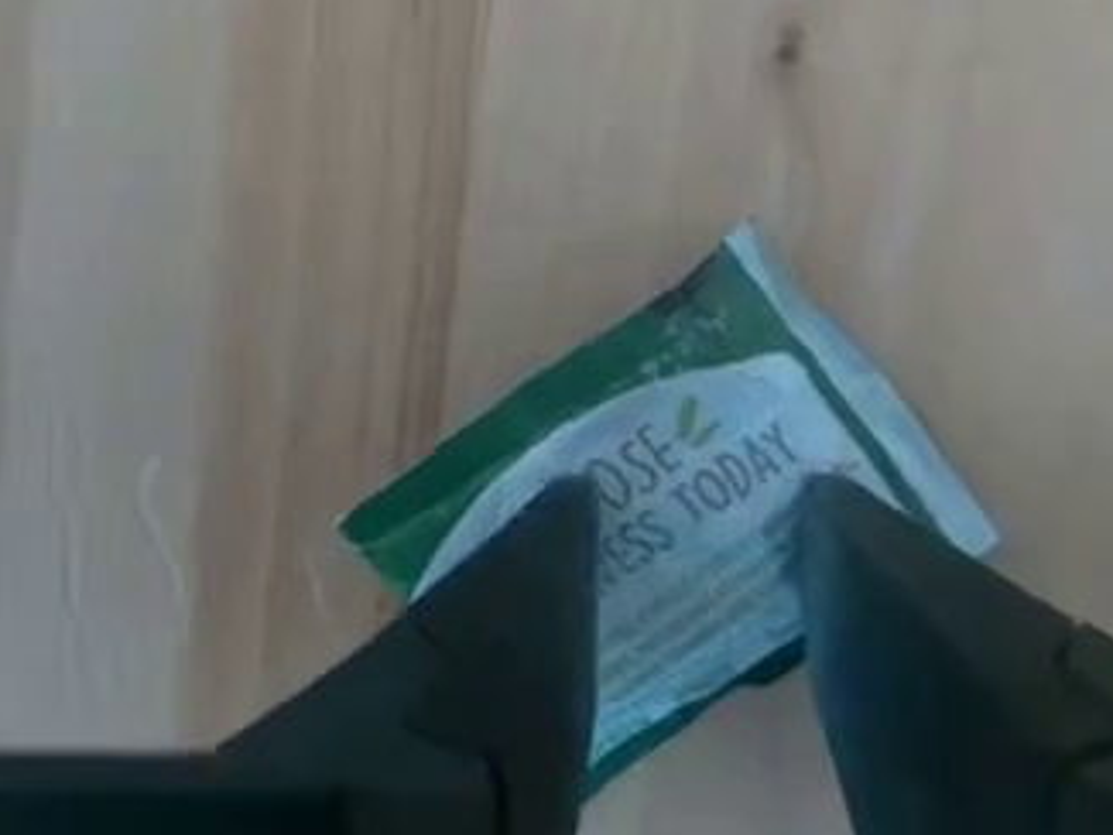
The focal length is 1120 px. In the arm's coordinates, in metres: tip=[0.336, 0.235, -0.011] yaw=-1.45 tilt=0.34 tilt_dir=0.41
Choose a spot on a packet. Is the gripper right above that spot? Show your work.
Packet: pixel (717, 398)
Where the gripper would land: (702, 544)
Error right in the picture ≈ 0.001 m
Error up in the picture ≈ 0.015 m
Picture right, in the arm's axes = (cos(yaw), sin(yaw)) = (cos(-1.45), sin(-1.45)) = (0.121, -0.993)
Picture up, in the arm's axes = (-sin(yaw), cos(yaw)) = (0.993, 0.121)
Move = error right · picture right + error up · picture up = 0.001 · (0.121, -0.993) + 0.015 · (0.993, 0.121) = (0.015, 0.001) m
New position = tip + move = (0.336, 0.235) + (0.015, 0.001) = (0.351, 0.236) m
Distance to move = √(0.015² + 0.001²) = 0.015 m
Lined up (within 0.02 m)? 0.015 < 0.02, so yes
